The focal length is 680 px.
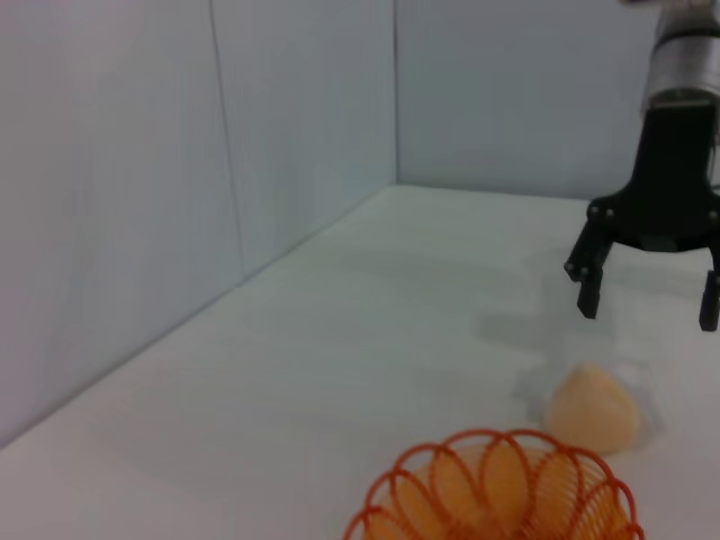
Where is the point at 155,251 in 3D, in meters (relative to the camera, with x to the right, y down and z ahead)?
(-0.169, -0.019, 0.590)

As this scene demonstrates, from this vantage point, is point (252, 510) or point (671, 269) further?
point (671, 269)

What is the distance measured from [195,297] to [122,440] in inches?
7.71

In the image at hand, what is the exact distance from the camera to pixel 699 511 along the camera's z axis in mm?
399

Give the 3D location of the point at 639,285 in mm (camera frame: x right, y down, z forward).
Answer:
(278, 12, 669)

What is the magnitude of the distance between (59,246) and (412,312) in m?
0.30

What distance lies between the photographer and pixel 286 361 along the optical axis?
22.14 inches

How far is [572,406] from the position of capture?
0.45 metres

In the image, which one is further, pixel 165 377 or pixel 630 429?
pixel 165 377

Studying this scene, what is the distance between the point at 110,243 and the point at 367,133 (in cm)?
44.6

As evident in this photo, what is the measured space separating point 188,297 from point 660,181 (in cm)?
41.1

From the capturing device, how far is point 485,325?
0.61m

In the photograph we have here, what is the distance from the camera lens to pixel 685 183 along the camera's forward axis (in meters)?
0.43

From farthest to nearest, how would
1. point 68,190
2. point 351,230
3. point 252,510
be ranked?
1. point 351,230
2. point 68,190
3. point 252,510

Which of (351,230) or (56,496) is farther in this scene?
(351,230)

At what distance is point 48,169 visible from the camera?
0.48 meters

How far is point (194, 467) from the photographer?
0.45m

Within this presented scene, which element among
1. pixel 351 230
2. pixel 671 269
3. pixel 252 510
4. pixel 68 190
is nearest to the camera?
pixel 252 510

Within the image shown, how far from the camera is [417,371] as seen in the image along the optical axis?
0.54 metres

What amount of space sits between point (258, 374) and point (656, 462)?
291mm

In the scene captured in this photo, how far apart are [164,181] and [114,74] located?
100 mm

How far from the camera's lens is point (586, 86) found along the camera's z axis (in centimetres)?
84.8

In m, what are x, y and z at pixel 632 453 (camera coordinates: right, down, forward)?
(0.181, 0.117, 0.447)
